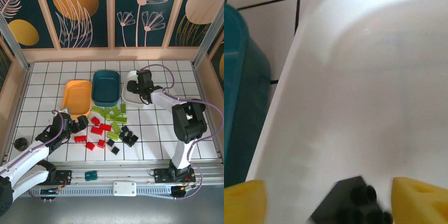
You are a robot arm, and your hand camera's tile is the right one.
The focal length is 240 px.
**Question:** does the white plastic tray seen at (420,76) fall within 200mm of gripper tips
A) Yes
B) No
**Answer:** A) Yes

